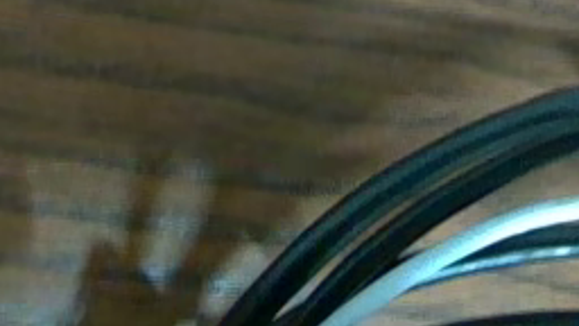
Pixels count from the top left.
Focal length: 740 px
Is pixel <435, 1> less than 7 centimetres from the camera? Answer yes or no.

no

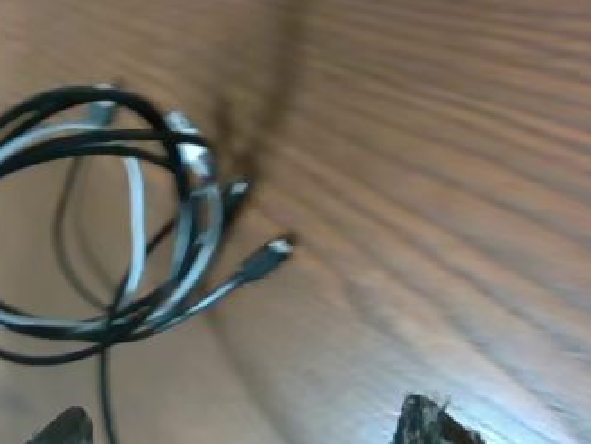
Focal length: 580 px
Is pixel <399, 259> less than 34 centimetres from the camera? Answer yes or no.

yes

